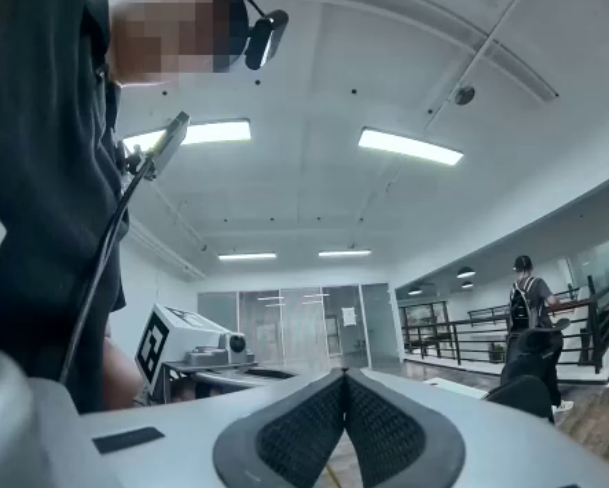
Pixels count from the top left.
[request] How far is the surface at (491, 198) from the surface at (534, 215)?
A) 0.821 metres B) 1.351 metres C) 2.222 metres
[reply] A
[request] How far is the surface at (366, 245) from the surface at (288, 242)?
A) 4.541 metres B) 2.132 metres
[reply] B
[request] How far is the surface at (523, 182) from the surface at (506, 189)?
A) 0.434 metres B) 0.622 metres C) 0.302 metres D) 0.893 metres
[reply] C
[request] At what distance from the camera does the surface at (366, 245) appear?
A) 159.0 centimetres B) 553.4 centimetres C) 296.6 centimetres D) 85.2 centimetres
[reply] B
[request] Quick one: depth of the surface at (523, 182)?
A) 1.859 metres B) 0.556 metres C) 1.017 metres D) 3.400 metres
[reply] A
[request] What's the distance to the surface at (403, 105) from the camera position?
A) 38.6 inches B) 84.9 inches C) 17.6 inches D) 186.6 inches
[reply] B
